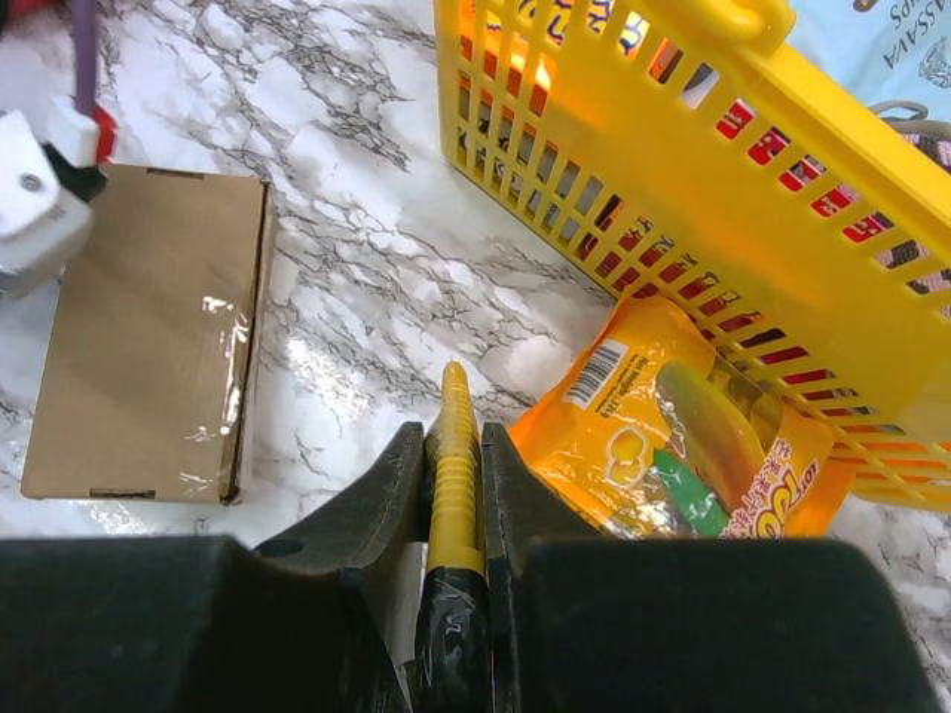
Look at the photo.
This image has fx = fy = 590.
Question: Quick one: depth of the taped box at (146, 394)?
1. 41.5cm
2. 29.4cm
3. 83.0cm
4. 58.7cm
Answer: 2

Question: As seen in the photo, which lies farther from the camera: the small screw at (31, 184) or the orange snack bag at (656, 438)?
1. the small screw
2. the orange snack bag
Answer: 2

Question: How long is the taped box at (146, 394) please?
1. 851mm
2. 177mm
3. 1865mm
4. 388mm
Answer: 2

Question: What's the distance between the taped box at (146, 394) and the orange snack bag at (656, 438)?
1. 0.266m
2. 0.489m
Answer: 1

